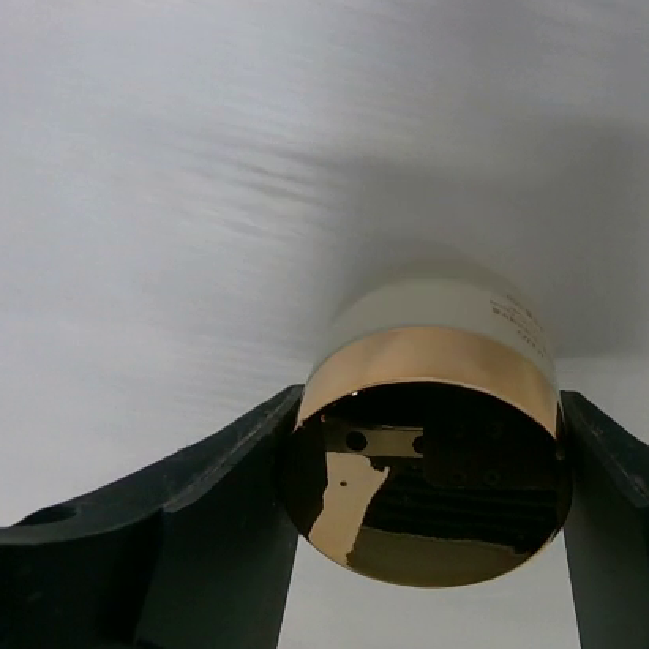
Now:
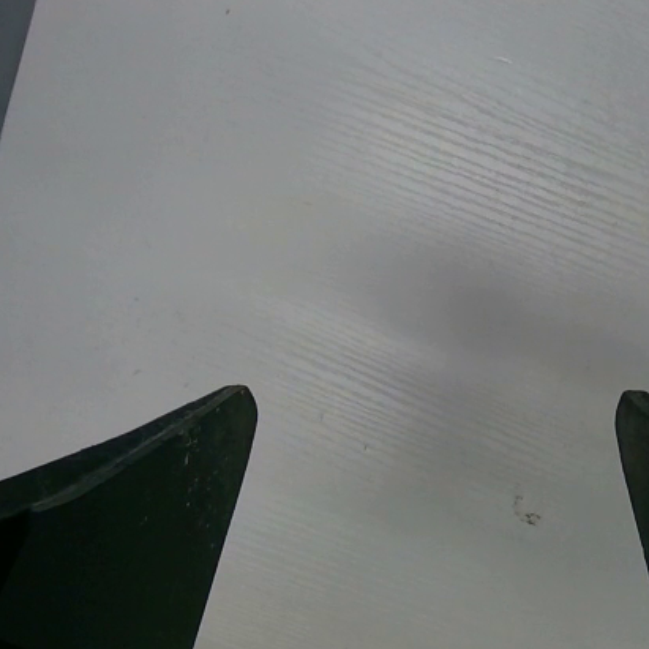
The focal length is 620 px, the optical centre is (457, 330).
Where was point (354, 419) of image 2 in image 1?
hidden
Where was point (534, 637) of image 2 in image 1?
out of view
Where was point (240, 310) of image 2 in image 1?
out of view
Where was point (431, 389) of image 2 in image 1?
hidden
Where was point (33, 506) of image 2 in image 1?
on the gripper
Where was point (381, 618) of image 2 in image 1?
out of view
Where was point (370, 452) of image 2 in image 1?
hidden
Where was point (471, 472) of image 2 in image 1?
hidden
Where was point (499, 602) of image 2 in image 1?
out of view
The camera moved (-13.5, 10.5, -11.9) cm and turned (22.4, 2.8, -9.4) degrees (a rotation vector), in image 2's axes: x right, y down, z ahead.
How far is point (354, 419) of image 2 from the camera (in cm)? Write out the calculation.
In image 1: hidden, so can't triangulate
Depth by eye ≈ 28.2 cm
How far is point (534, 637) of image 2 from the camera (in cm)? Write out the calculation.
In image 1: out of view, so can't triangulate
Depth by eye ≈ 29.6 cm
